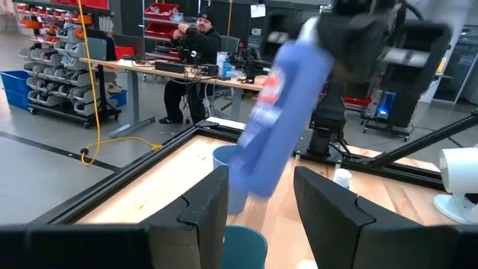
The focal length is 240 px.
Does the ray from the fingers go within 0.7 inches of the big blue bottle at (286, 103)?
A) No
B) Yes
A
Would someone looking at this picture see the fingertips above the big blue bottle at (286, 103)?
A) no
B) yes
A
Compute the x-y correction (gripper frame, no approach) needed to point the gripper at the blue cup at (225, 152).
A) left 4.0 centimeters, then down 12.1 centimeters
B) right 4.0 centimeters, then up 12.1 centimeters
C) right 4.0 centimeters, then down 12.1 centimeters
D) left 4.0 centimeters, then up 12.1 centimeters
A
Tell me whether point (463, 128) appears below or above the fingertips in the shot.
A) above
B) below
A
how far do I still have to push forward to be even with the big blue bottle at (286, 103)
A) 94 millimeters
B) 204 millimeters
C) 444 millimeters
A
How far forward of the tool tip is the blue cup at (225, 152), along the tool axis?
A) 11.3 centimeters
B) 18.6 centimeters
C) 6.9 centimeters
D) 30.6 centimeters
D
